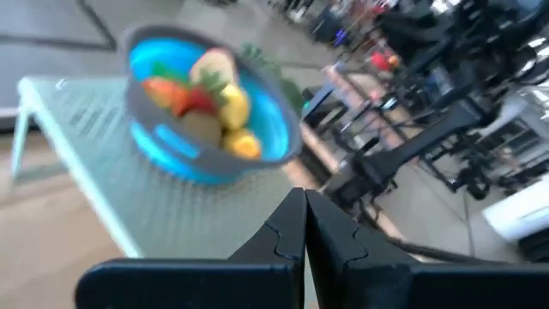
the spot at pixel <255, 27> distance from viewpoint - 4.14 m
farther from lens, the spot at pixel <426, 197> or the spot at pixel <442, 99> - The spot at pixel <426, 197>
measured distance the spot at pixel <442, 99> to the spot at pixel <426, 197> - 4.05 m
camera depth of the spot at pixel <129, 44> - 0.24 m
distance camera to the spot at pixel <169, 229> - 0.23 m
